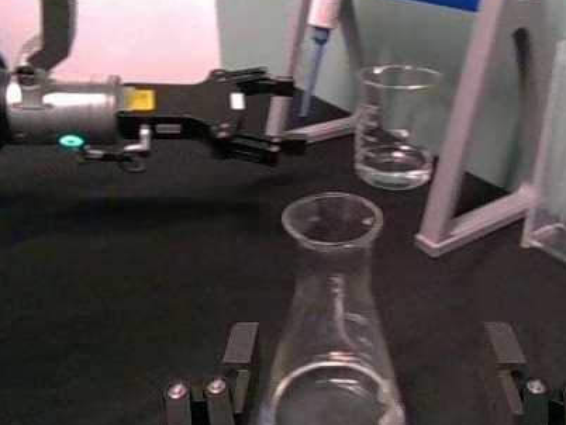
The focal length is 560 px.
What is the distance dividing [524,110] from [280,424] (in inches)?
14.76

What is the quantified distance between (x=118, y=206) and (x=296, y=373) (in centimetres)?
37.0

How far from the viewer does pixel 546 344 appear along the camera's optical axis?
0.38 meters

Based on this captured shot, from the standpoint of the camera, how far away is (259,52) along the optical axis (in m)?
1.02

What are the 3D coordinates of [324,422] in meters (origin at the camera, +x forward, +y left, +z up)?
(0.249, -0.019, -0.091)

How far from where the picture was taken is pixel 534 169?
0.52 metres

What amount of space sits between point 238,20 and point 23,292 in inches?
29.56

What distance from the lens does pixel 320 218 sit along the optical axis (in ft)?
0.88

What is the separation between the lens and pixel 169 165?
0.66 meters

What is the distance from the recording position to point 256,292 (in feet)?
1.46

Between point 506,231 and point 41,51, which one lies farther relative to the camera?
point 506,231

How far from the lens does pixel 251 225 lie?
0.53m

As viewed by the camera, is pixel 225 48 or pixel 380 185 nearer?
pixel 380 185

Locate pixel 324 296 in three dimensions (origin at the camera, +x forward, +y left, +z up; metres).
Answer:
(0.249, -0.019, -0.037)

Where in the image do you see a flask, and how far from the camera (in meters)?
(328,346), 0.253 meters

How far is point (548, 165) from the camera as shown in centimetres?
45.0

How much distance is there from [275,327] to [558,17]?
37.1 cm
